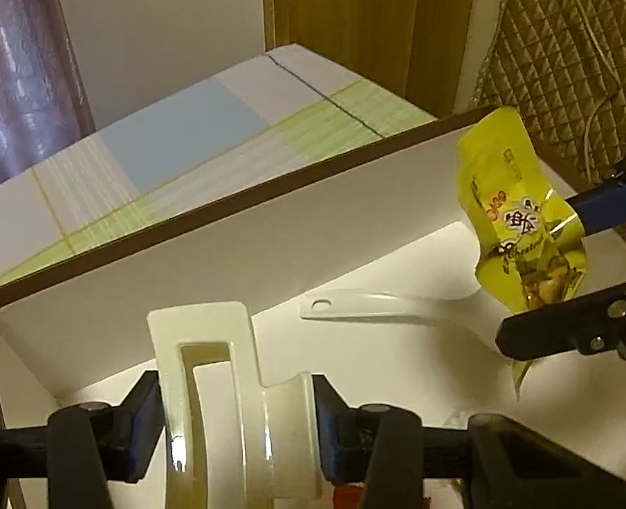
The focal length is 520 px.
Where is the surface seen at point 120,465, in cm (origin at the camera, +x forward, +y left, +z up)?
(9.8, 4.0, -4.5)

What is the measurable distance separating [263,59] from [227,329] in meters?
0.502

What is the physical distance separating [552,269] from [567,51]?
0.704 meters

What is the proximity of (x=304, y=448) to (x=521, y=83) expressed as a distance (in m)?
0.853

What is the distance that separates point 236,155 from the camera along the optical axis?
1.523ft

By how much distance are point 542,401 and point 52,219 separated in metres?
0.412

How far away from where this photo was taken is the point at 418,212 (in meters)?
0.369

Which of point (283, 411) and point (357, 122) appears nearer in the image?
point (283, 411)

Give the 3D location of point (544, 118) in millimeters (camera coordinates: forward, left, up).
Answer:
(813, -409, 233)

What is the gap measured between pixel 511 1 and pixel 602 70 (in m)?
0.189

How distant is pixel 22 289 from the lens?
0.741 feet

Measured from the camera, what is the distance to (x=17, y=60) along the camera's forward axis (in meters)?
1.099

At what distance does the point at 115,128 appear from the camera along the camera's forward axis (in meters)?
0.489

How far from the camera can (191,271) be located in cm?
28.2

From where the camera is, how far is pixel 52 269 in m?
0.230

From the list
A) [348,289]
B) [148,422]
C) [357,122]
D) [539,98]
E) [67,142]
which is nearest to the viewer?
[148,422]

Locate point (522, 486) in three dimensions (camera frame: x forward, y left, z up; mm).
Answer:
(70, -34, -35)

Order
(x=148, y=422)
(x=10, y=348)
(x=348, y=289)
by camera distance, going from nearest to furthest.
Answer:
(x=148, y=422)
(x=10, y=348)
(x=348, y=289)

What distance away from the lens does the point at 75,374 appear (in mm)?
293

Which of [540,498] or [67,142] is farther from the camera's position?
[67,142]

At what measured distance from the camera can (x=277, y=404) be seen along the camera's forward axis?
0.134m

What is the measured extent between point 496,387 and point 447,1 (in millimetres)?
731

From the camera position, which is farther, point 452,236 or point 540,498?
point 452,236
